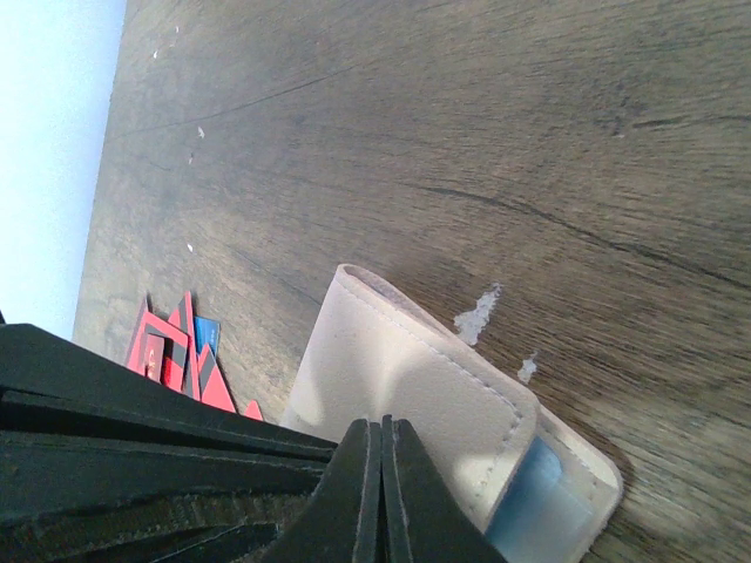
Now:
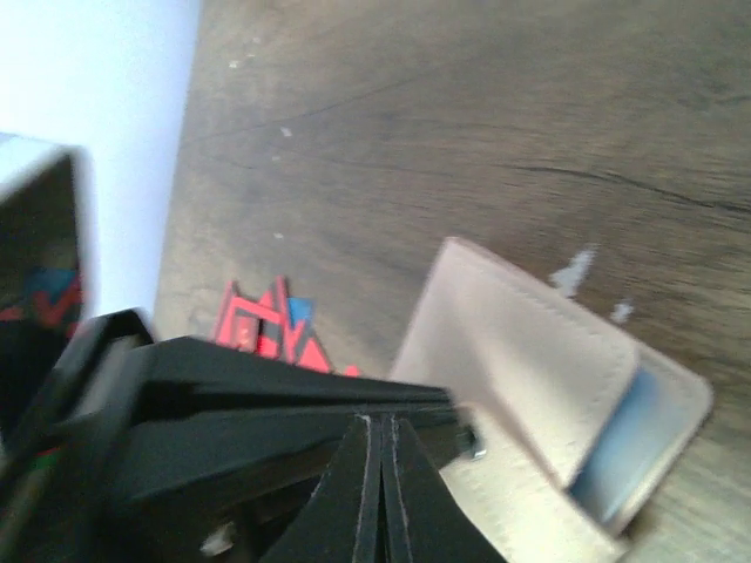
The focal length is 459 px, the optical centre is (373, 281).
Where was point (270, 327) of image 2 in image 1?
[176, 350]
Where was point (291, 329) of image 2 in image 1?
[196, 353]
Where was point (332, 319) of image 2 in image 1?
[237, 346]
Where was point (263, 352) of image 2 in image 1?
[170, 377]
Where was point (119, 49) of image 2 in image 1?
[32, 30]
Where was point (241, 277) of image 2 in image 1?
[154, 290]
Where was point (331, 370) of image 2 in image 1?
[234, 405]
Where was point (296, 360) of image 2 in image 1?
[200, 390]
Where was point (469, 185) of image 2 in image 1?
[374, 205]
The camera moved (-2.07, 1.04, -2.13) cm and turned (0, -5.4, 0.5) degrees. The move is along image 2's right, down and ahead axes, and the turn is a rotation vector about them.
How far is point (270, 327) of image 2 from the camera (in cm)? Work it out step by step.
Same point in image 1: (176, 350)
Lens distortion: small
Without the rotation = (176, 350) rotated by (0, 5.4, -0.5) degrees = (226, 349)
Disparity in x = 226 − 270 = -44 px
Pixels from centre = 226 − 373 = -147 px
Depth = (focal length × move right − pixels from centre × move ahead) ÷ disparity = (459 × (-2.07) − (-147) × (-2.13)) ÷ (-44) = (-950.13 − 313.11) ÷ (-44) = -1263.24 ÷ (-44) = 28.7 cm
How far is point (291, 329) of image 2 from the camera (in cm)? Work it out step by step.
Same point in image 1: (196, 353)
Lens distortion: small
Without the rotation = (196, 353) rotated by (0, 5.4, -0.5) degrees = (245, 352)
Disparity in x = 245 − 291 = -46 px
Pixels from centre = 245 − 373 = -128 px
Depth = (focal length × move right − pixels from centre × move ahead) ÷ disparity = (459 × (-2.07) − (-128) × (-2.13)) ÷ (-46) = (-950.13 − 272.64) ÷ (-46) = -1222.77 ÷ (-46) = 26.6 cm
